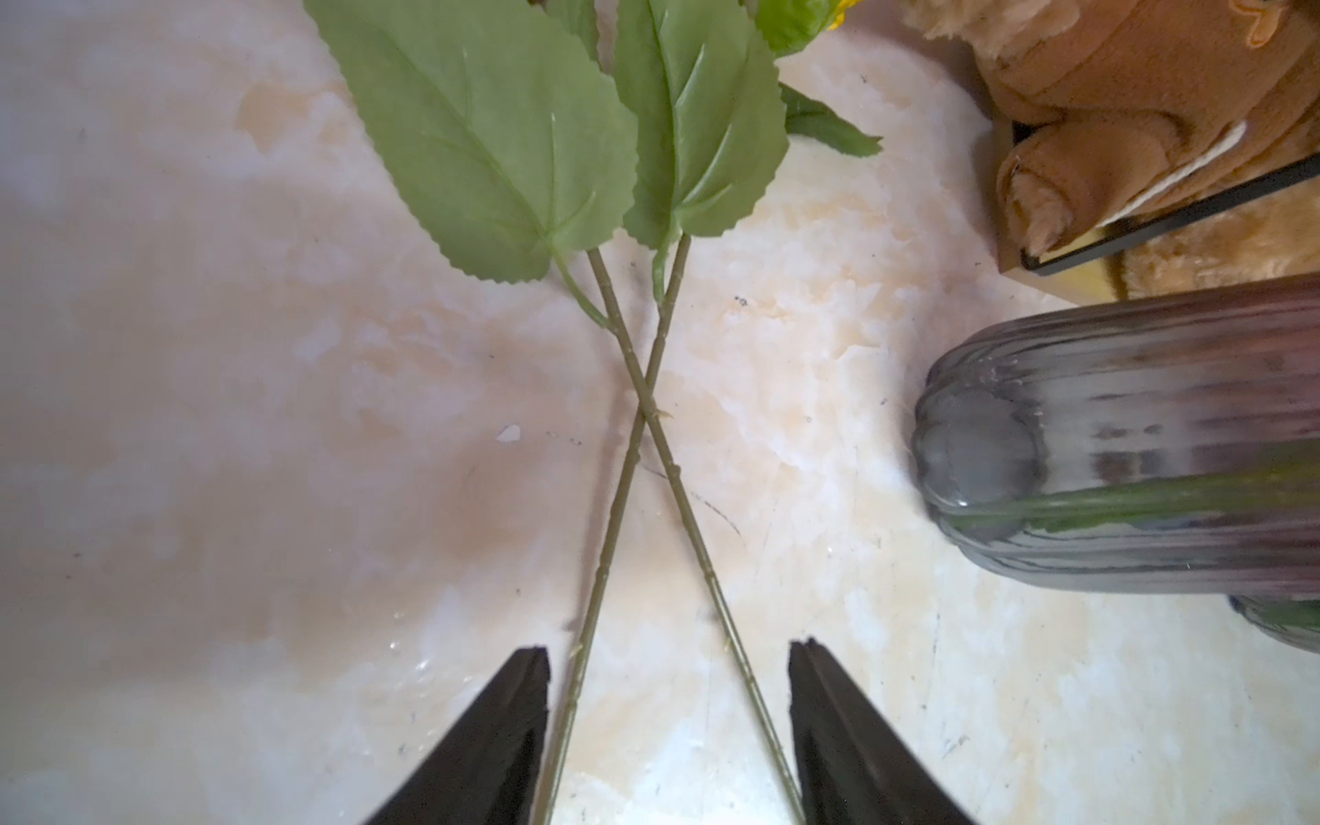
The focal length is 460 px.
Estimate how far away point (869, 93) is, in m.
0.229
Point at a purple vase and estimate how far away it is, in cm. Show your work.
Location: (1114, 442)
Opposite edges: (1115, 303), (1115, 592)
Apparent span = 592 - 303 = 289 px
True span ≈ 9.2 cm
Distance = focal length × true span / apparent span = 460 × 9.2 / 289 = 14.6 cm
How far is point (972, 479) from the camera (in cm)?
17.6
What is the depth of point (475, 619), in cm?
13.5
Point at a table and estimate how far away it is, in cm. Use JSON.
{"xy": [249, 428], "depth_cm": 12.2}
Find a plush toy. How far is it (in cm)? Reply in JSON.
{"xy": [1114, 107], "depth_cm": 20.0}
